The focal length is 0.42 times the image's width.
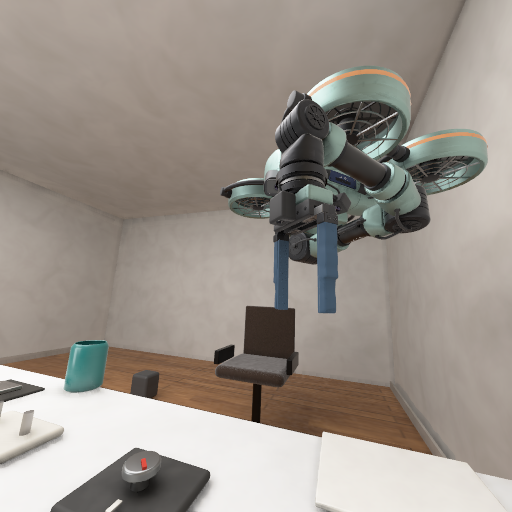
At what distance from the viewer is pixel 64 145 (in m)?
2.699

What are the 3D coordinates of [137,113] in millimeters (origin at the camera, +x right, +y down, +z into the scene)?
(-1111, -1336, 2175)

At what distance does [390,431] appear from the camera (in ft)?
6.416

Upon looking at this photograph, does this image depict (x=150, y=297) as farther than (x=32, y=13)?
Yes

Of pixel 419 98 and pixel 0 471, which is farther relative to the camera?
pixel 419 98

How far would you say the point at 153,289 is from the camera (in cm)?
458.1

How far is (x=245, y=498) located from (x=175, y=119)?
8.623 feet

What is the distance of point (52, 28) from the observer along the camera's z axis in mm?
1506

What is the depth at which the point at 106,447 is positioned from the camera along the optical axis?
1.440 ft

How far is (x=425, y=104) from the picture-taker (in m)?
1.858

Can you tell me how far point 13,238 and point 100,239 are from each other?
1344mm

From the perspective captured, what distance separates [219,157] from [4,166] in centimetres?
308.4

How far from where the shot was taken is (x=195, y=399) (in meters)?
2.399

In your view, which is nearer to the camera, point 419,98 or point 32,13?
point 32,13

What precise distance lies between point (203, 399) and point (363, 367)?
2.164 m

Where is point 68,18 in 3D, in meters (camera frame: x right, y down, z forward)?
(-1.169, -1.481, 1.447)

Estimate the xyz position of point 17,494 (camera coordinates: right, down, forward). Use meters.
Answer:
(-0.338, 0.338, 0.329)

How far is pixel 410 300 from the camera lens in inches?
91.90

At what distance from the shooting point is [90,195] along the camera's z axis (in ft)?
13.258

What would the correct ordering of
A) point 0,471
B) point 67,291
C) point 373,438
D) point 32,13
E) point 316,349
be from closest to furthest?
point 0,471
point 32,13
point 373,438
point 316,349
point 67,291

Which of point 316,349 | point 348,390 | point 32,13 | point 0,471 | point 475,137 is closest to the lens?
point 0,471

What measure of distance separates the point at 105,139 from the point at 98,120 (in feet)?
0.987

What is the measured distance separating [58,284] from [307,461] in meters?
4.966
